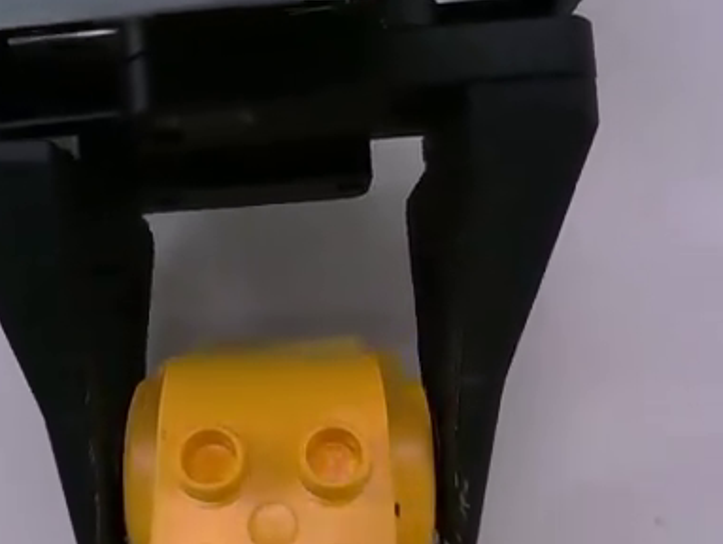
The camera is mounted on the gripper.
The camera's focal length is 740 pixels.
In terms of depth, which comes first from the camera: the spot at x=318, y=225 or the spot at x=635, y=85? the spot at x=318, y=225
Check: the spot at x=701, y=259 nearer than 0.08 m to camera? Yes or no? no
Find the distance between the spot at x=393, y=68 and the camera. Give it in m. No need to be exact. ~0.11 m
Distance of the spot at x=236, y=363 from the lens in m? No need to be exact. ~0.11 m
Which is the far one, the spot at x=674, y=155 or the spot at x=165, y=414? the spot at x=674, y=155
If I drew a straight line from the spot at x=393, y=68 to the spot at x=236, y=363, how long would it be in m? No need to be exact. ~0.05 m
